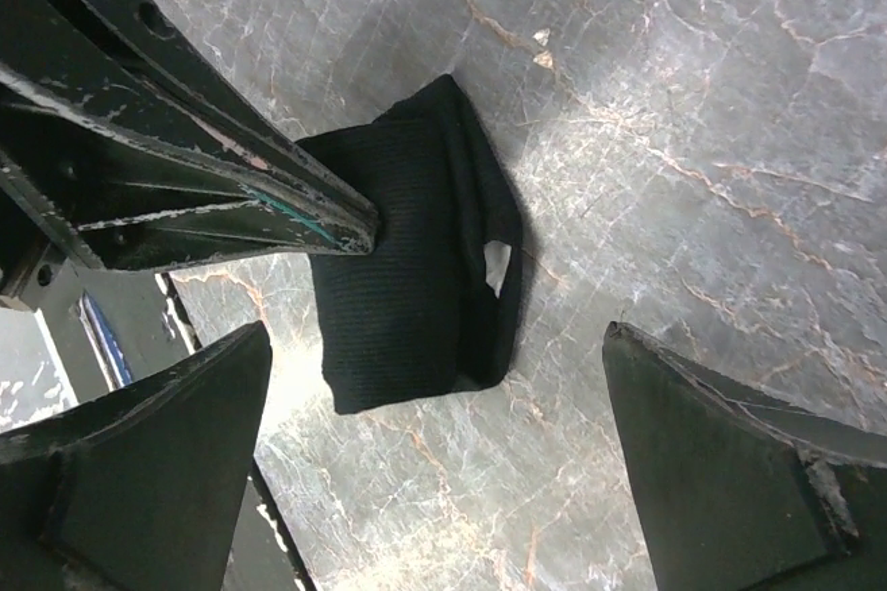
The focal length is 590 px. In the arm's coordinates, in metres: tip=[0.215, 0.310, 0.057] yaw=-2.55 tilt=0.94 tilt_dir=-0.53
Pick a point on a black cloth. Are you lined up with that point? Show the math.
Black cloth: at (415, 321)
Where the gripper would land if lowered straight down: (510, 312)
Gap right in the image ≈ -0.019 m
Gap up in the image ≈ -0.002 m
Image right, in the arm's axes = (cos(yaw), sin(yaw)) = (cos(-2.55), sin(-2.55)) = (-0.830, -0.558)
Image up, in the arm's axes = (-sin(yaw), cos(yaw)) = (0.558, -0.830)
Move = gap right × image right + gap up × image up = -0.019 × (-0.830, -0.558) + (-0.002) × (0.558, -0.830) = (0.015, 0.012) m
Target = tip + move = (0.215, 0.310) + (0.015, 0.012) = (0.230, 0.322) m
Distance to move = √(0.015² + 0.012²) = 0.019 m
Lined up (within 0.02 m)? 0.019 < 0.02, so yes
